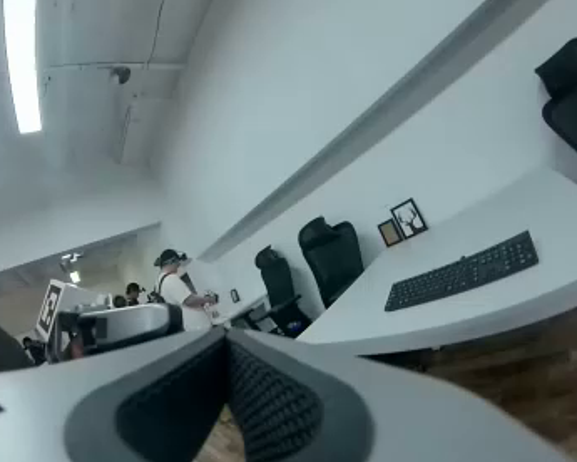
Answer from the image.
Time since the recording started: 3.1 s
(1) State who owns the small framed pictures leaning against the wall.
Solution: Can't tell from the photo.
(2) What's the front-to-back distance from the spot at (82,330) to the spot at (154,156), relative to the camera? A rough figure will do. Use a full sentence.
Solution: The depth offset of the spot at (154,156) relative to the spot at (82,330) is 2.7 metres.
(3) Estimate how far the spot at (422,92) lies from the spot at (278,87) in the physical scene. A rough figure will do. Use a full sentence.
Solution: Going straight from the spot at (278,87) to the spot at (422,92) covers 0.9 metres.
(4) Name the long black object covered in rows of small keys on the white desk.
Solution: It is a computer keyboard.
(5) Looking at this photo, what's the depth of the keyboard at (460,268)? A rough figure will do. Use a full sentence.
Solution: The keyboard at (460,268) is at a depth of 0.6 metres.
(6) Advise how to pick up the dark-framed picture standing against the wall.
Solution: Grip it gently by the frame's edges.
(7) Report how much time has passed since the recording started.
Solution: 3.1 s
